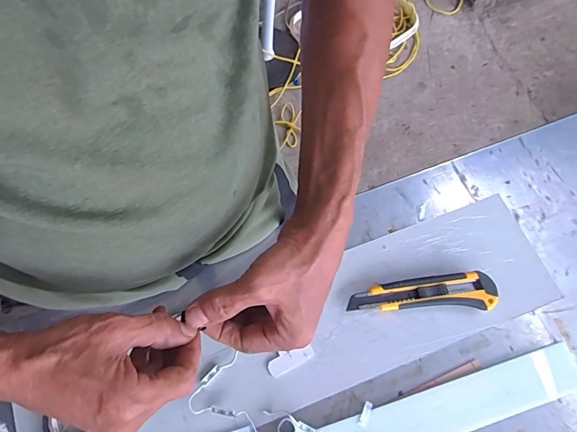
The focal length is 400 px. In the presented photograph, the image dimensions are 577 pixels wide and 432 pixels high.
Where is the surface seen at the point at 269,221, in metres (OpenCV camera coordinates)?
(-0.024, 0.006, 0.464)

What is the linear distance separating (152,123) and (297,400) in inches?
12.81

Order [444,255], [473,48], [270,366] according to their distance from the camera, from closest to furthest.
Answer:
[270,366], [444,255], [473,48]

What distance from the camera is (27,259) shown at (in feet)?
0.867

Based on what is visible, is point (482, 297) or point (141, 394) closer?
point (141, 394)

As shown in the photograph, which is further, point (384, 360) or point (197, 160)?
point (384, 360)

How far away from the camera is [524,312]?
1.576 ft

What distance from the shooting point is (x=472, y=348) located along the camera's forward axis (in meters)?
0.463

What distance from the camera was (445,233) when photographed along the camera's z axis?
0.500 meters

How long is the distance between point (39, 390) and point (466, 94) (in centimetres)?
159.3

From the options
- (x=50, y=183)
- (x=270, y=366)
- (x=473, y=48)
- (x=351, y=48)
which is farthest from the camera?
(x=473, y=48)

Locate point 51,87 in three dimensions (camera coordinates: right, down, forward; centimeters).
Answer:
(-12.3, -6.7, 19.8)

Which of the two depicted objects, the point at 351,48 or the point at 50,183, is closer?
the point at 50,183

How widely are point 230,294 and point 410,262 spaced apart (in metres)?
0.271

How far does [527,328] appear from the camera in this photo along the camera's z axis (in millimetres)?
475

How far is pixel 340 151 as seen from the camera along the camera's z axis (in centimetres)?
30.2

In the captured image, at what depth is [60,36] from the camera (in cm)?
17.4

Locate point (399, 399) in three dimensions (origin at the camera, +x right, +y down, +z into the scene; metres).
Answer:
(0.117, 0.195, 0.437)

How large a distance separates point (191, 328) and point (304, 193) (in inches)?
5.30

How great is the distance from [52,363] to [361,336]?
31.5cm

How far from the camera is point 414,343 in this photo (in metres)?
0.451

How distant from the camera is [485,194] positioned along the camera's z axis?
1.725ft

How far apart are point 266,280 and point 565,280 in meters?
0.403
